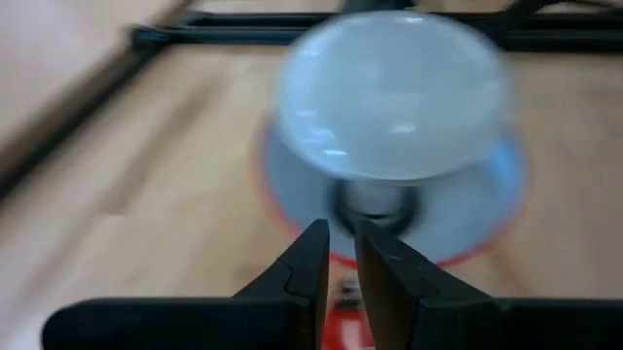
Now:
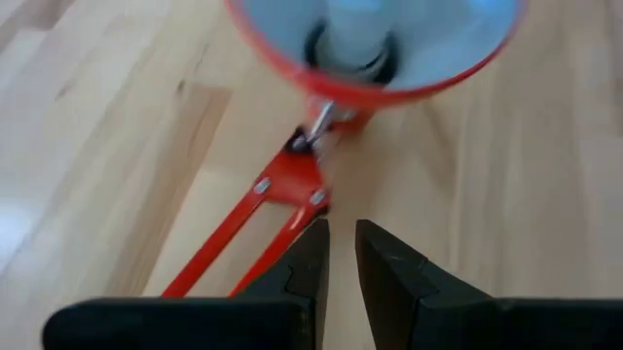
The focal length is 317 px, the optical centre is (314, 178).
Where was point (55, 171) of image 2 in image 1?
out of view
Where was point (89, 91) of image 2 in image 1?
[154, 281]
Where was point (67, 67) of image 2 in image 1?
[137, 254]
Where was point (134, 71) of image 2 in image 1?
[198, 255]
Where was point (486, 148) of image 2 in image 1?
hidden
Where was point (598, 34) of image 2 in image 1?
out of view
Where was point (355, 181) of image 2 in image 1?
out of view
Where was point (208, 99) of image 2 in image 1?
hidden
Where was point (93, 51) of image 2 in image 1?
[161, 234]
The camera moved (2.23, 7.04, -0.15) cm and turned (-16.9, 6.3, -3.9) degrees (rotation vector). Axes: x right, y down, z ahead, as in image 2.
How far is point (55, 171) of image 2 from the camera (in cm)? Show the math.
In image 1: out of view, so can't triangulate
Estimated depth: about 23.0 cm
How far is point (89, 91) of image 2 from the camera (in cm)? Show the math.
In image 1: (154, 281)
Lens distortion: small
Without the rotation = (154, 281) rotated by (16.9, -6.3, 3.9) degrees = (113, 175)
Parallax in y = 175 - 91 = 84 px
Pixels from centre = 175 - 178 = -3 px
Depth = (focal length * move down - pixels from centre * move ahead) / parallax = (317 * 7.04 - (-3) * (-0.15)) / 84 = (2231.68 - 0.45) / 84 = 2231.23 / 84 = 26.6 cm
